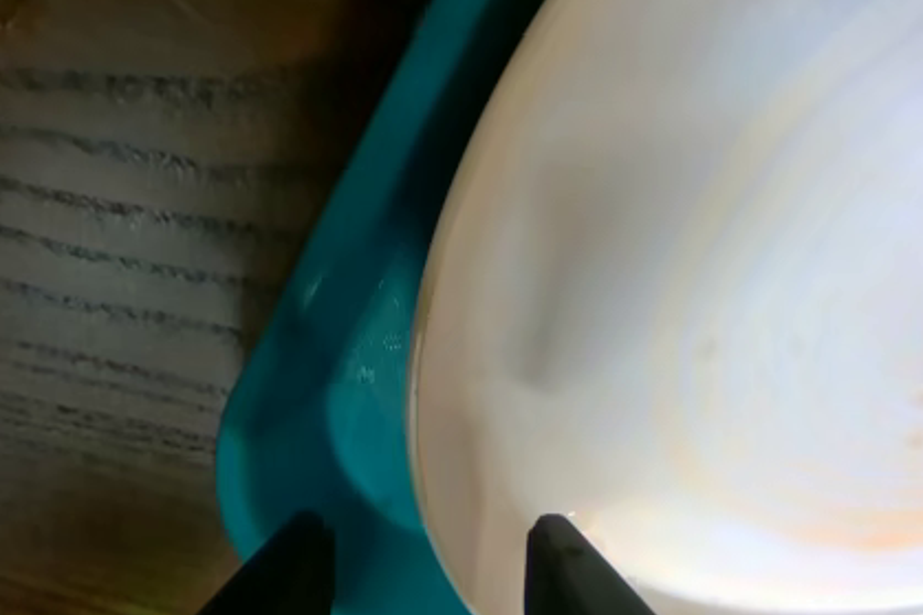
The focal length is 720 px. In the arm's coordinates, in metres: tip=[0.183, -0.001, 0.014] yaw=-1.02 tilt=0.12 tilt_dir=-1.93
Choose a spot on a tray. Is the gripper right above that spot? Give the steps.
Tray: pixel (311, 444)
Going straight down, the gripper lands at: (421, 513)
Offset right in the image ≈ -0.014 m
Offset up in the image ≈ 0.008 m
Image right, in the arm's axes = (cos(yaw), sin(yaw)) = (cos(-1.02), sin(-1.02)) = (0.523, -0.852)
Image up, in the arm's axes = (-sin(yaw), cos(yaw)) = (0.852, 0.523)
Move = offset right × image right + offset up × image up = -0.014 × (0.523, -0.852) + 0.008 × (0.852, 0.523) = (-0.001, 0.016) m
Target = tip + move = (0.183, -0.001) + (-0.001, 0.016) = (0.182, 0.015) m
Distance to move = √((-0.001)² + 0.016²) = 0.016 m
Lined up (within 0.02 m)? 0.016 < 0.02, so yes
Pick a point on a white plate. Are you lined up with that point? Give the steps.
White plate: pixel (772, 344)
Going straight down, the gripper lands at: (421, 513)
Offset right in the image ≈ 0.049 m
Offset up in the image ≈ 0.021 m
Image right, in the arm's axes = (cos(yaw), sin(yaw)) = (cos(-1.02), sin(-1.02)) = (0.523, -0.852)
Image up, in the arm's axes = (-sin(yaw), cos(yaw)) = (0.852, 0.523)
Move = offset right × image right + offset up × image up = 0.049 × (0.523, -0.852) + 0.021 × (0.852, 0.523) = (0.044, -0.031) m
Target = tip + move = (0.183, -0.001) + (0.044, -0.031) = (0.227, -0.032) m
Distance to move = √(0.044² + (-0.031)²) = 0.054 m
Lined up (within 0.02 m)? 0.054 ≥ 0.02, so no
